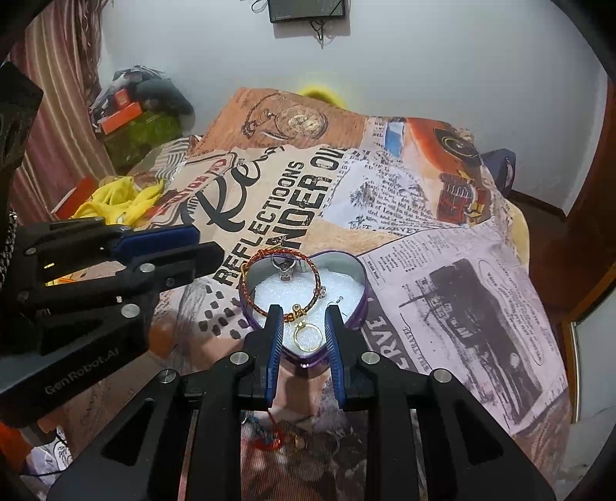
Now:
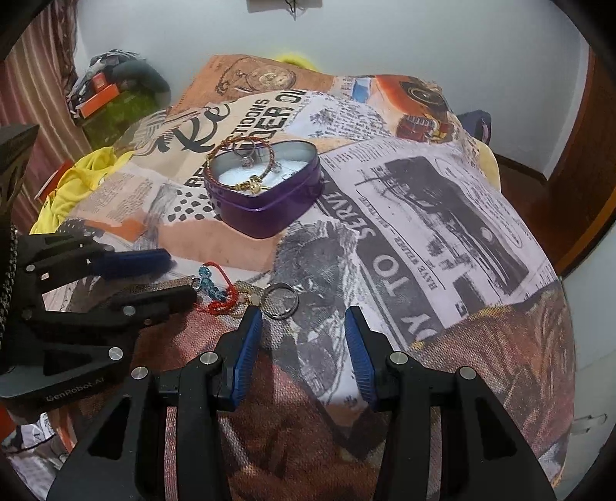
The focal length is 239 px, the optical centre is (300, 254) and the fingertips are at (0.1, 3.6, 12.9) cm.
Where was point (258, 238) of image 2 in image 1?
[300, 377]
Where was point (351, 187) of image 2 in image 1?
[395, 310]
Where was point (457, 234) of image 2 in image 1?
[488, 368]
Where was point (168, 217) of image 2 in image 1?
[199, 325]
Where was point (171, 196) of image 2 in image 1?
[200, 293]
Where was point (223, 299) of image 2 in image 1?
[270, 439]
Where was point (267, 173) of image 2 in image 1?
[312, 305]
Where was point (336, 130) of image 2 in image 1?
[377, 214]
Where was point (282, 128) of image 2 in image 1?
[320, 211]
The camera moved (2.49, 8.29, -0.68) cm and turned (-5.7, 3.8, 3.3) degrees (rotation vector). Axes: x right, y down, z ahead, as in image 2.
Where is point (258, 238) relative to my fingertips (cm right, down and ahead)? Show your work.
Same point in image 1: (300, 377)
Lens distortion: too large to triangulate
Depth ≈ 16.7 cm
Right of the camera = (x - centre x) × depth / focal length = (258 - 300) × 16.7 / 239 = -2.9 cm
Down from the camera = (y - centre y) × depth / focal length = (238 - 254) × 16.7 / 239 = -1.1 cm
From the fingertips = (right, down, depth) - fingertips = (-2.9, -1.1, 16.7) - (0.1, 3.6, 12.9) = (-3.0, -4.7, 3.8) cm
Would closing now pinch that exact spot? no
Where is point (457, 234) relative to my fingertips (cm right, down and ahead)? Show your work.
Same point in image 1: (488, 368)
Lens distortion: too large to triangulate
Depth ≈ 15.0 cm
Right of the camera ≈ 11.8 cm
Down from the camera ≈ -1.5 cm
From the fingertips = (right, down, depth) - fingertips = (11.8, -1.5, 15.0) - (0.1, 3.6, 12.9) = (11.7, -5.1, 2.1) cm
Would closing now pinch that exact spot? no
